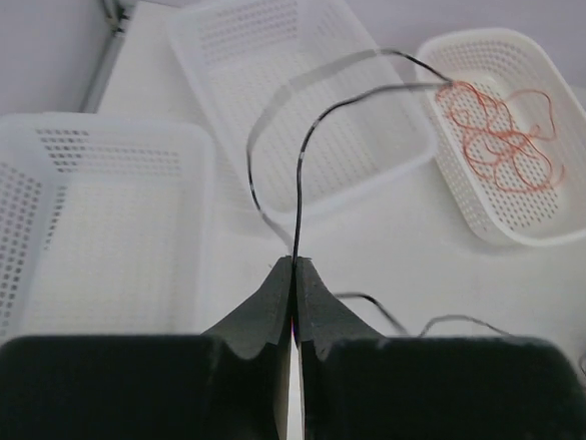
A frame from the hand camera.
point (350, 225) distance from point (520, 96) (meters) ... 0.40
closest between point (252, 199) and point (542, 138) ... point (252, 199)
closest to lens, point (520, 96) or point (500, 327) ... point (500, 327)
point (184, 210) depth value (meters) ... 0.55
